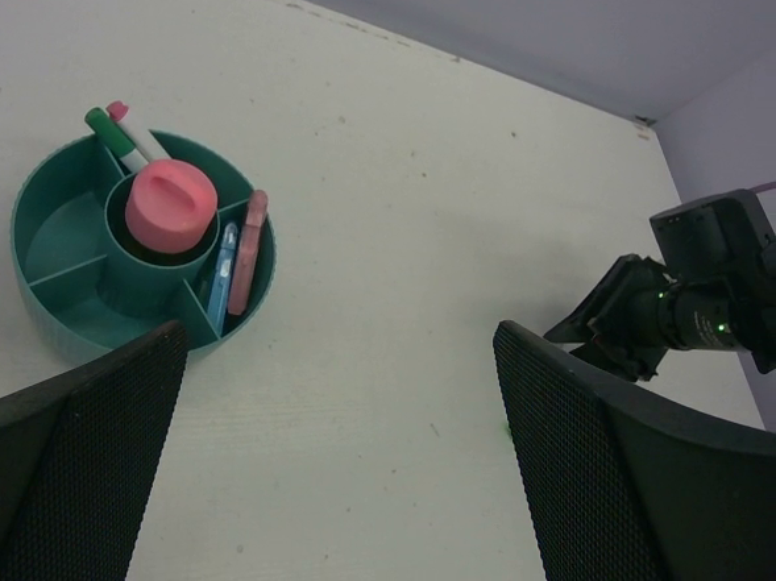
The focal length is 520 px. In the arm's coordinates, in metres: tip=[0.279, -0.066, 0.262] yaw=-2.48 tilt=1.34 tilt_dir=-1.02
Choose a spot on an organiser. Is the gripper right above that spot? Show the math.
Organiser: at (92, 297)
Where the gripper would land: (175, 456)
Offset right in the picture ≈ -0.072 m
Offset up in the picture ≈ 0.089 m
Picture right, in the arm's axes = (cos(yaw), sin(yaw)) = (cos(-2.48), sin(-2.48)) = (-0.789, -0.614)
Picture up, in the arm's axes = (-sin(yaw), cos(yaw)) = (0.614, -0.789)
Move = offset right × picture right + offset up × picture up = -0.072 × (-0.789, -0.614) + 0.089 × (0.614, -0.789) = (0.111, -0.026) m
New position = tip + move = (0.279, -0.066) + (0.111, -0.026) = (0.390, -0.092) m
Length of the move = √(0.111² + (-0.026)²) = 0.114 m
Lined up (within 0.02 m)? 0.114 ≥ 0.02, so no
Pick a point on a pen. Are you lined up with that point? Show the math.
Pen: at (110, 133)
Where the gripper would land: (175, 456)
Offset right in the picture ≈ -0.083 m
Offset up in the picture ≈ 0.162 m
Picture right, in the arm's axes = (cos(yaw), sin(yaw)) = (cos(-2.48), sin(-2.48)) = (-0.789, -0.614)
Picture up, in the arm's axes = (-sin(yaw), cos(yaw)) = (0.614, -0.789)
Move = offset right × picture right + offset up × picture up = -0.083 × (-0.789, -0.614) + 0.162 × (0.614, -0.789) = (0.165, -0.077) m
New position = tip + move = (0.279, -0.066) + (0.165, -0.077) = (0.444, -0.143) m
Length of the move = √(0.165² + (-0.077)²) = 0.182 m
Lined up (within 0.02 m)? 0.182 ≥ 0.02, so no
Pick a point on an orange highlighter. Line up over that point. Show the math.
Orange highlighter: at (256, 215)
Where the gripper would land: (175, 456)
Offset right in the picture ≈ 0.010 m
Offset up in the picture ≈ 0.135 m
Picture right, in the arm's axes = (cos(yaw), sin(yaw)) = (cos(-2.48), sin(-2.48)) = (-0.789, -0.614)
Picture up, in the arm's axes = (-sin(yaw), cos(yaw)) = (0.614, -0.789)
Move = offset right × picture right + offset up × picture up = 0.010 × (-0.789, -0.614) + 0.135 × (0.614, -0.789) = (0.075, -0.113) m
New position = tip + move = (0.279, -0.066) + (0.075, -0.113) = (0.354, -0.179) m
Length of the move = √(0.075² + (-0.113)²) = 0.136 m
Lined up to begin with (within 0.02 m)? 0.136 ≥ 0.02, so no
